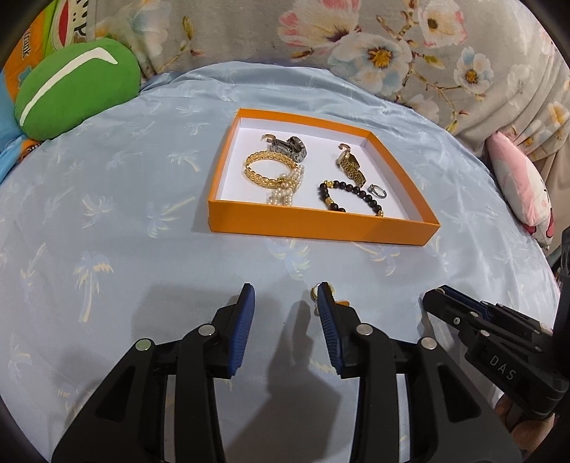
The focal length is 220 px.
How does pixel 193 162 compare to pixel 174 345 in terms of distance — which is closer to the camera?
pixel 174 345

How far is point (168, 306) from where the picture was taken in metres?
0.11

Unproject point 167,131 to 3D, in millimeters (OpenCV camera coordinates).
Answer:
(-168, -142, 258)

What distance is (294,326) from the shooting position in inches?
4.87

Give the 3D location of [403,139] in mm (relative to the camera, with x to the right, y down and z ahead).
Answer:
(261, -204, 402)

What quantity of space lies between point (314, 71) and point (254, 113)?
244 mm

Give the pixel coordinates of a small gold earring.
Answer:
(315,292)

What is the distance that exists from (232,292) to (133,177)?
16.6 centimetres

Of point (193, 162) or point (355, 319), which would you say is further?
point (193, 162)

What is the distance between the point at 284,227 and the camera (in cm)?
16.0

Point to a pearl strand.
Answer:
(286,188)

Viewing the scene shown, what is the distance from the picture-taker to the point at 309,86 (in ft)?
1.30

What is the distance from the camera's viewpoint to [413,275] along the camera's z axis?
16.6cm

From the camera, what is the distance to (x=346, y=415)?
0.09 m

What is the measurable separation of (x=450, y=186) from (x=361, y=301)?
12.60 inches

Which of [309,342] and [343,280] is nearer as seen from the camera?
[309,342]

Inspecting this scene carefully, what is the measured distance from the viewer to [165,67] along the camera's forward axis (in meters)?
0.38

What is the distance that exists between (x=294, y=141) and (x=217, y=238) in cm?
15.9

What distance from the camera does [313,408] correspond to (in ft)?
0.30

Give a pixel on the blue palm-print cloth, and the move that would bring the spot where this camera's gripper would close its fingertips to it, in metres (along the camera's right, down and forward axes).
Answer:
(107, 199), offset (-0.171, -0.065, 0.027)
